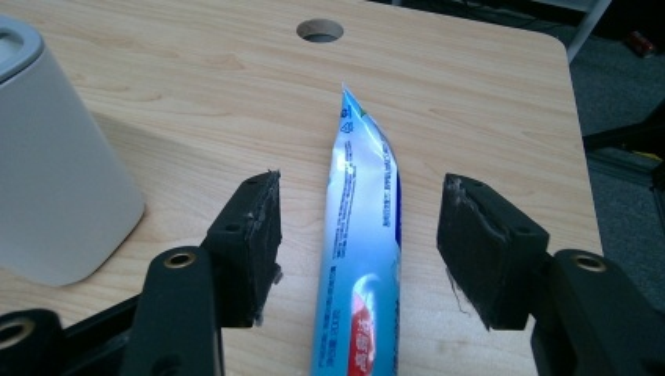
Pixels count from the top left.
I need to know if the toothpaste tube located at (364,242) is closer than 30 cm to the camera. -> Yep
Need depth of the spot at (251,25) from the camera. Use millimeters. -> Approx. 358 mm
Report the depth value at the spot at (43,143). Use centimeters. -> Approx. 13.8 cm
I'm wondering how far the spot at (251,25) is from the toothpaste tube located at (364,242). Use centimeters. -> Approx. 29.0 cm
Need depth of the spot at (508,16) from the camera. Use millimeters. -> Approx. 1560 mm
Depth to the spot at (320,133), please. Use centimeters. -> Approx. 26.4 cm
